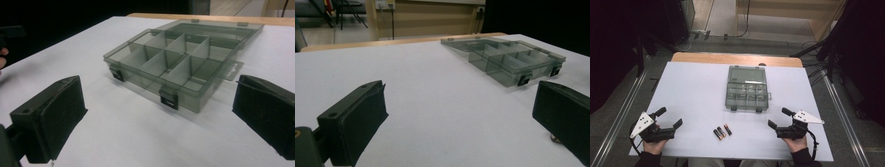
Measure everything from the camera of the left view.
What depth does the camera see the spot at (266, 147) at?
14.1 centimetres
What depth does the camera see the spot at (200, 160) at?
14.6 centimetres
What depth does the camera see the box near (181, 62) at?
21.3 centimetres
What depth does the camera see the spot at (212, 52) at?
25.8 centimetres
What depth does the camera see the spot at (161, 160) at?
15.4 centimetres
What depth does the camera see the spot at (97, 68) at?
33.5 centimetres
